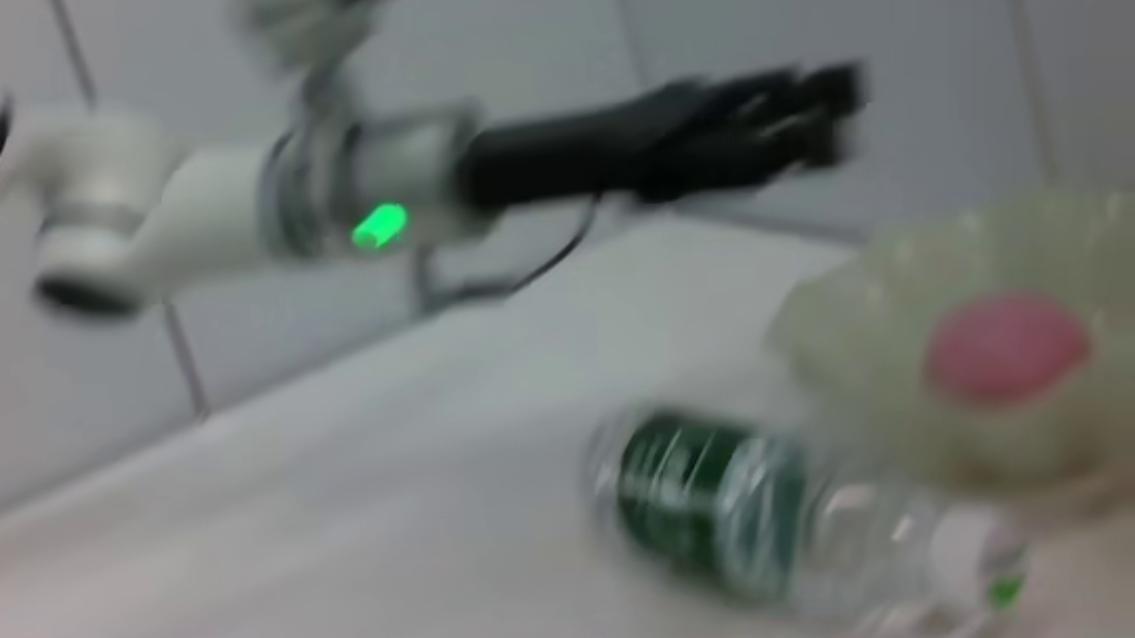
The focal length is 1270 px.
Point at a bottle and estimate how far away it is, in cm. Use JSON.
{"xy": [773, 519], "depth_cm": 45.1}
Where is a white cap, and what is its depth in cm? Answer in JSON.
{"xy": [978, 550], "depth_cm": 40.2}
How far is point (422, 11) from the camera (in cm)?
93.9
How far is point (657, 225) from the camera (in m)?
1.02
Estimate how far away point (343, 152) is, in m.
0.53
